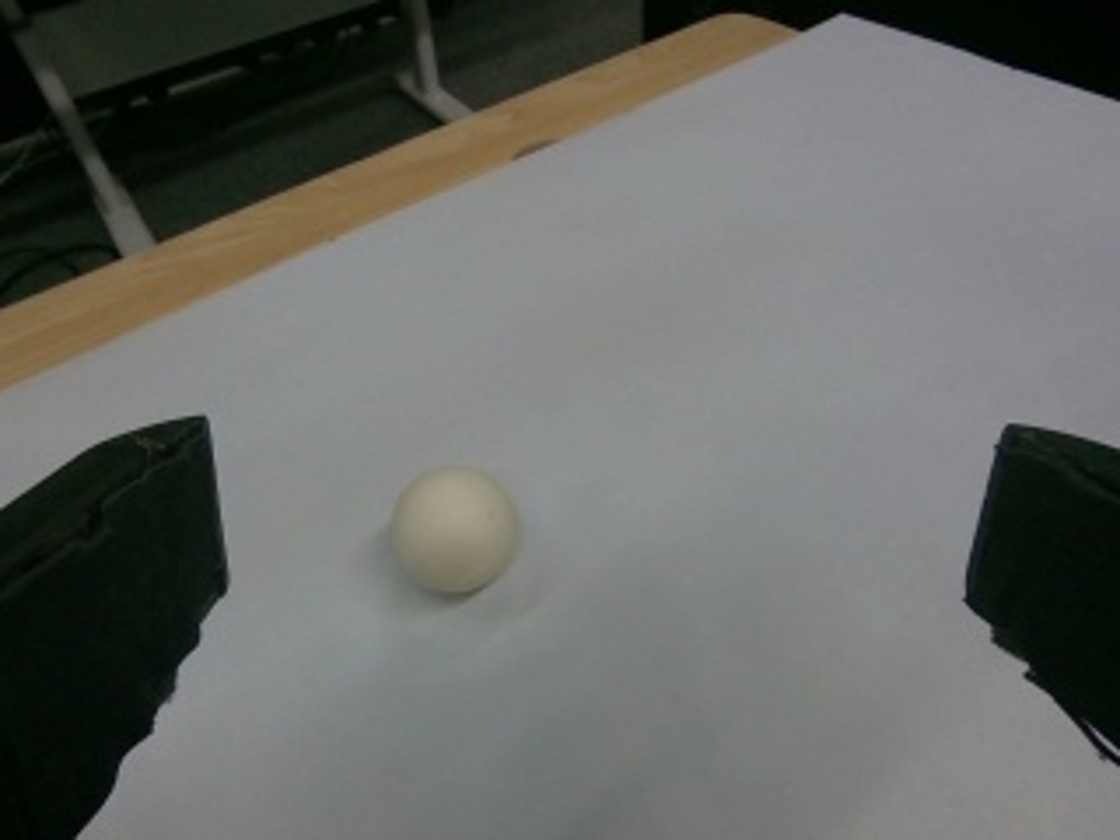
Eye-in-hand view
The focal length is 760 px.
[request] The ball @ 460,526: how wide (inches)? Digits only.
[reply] 1.5
